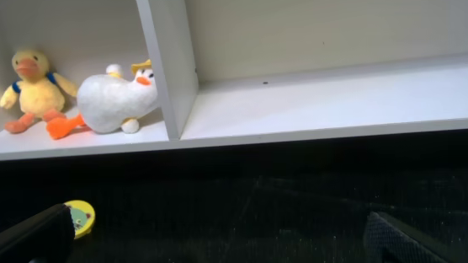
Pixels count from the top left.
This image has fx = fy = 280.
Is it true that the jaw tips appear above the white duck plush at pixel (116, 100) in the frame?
no
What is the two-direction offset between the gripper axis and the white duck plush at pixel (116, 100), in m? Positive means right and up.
(-0.114, -0.058)
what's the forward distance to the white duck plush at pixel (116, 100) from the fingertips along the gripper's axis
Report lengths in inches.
9.6
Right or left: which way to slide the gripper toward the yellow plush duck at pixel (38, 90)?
left
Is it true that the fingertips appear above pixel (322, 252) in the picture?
yes
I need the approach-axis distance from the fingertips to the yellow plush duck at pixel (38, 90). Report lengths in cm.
32.4
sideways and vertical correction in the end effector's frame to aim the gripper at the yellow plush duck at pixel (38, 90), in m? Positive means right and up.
(-0.264, -0.077)
